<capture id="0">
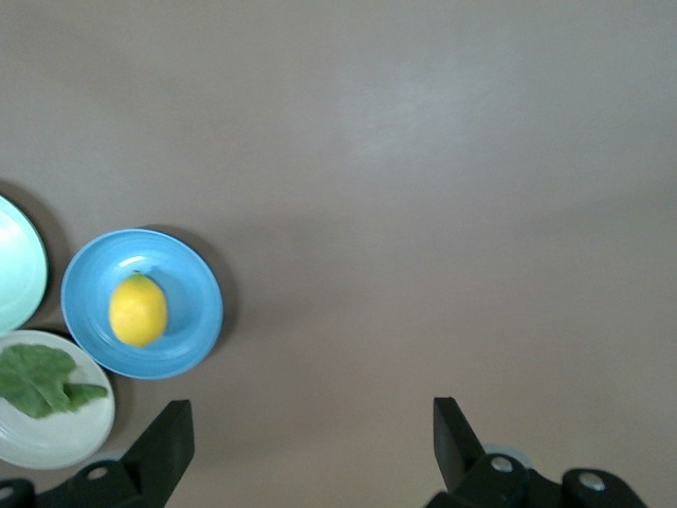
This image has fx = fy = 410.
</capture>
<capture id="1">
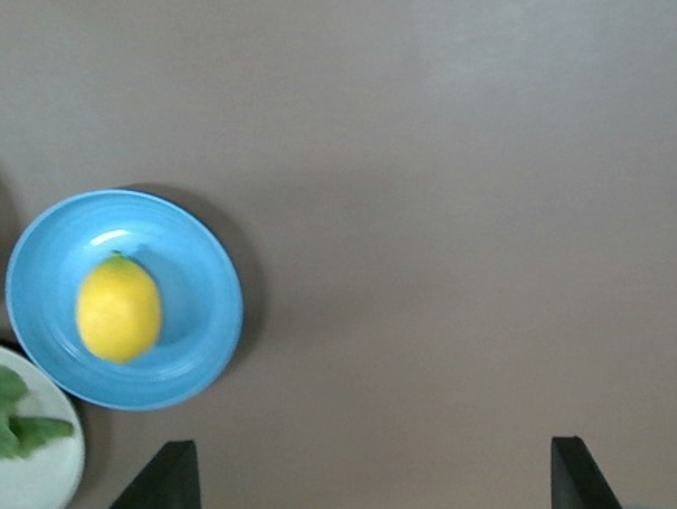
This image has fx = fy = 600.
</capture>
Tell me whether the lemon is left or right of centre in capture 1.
Left.
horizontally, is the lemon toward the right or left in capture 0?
Left.
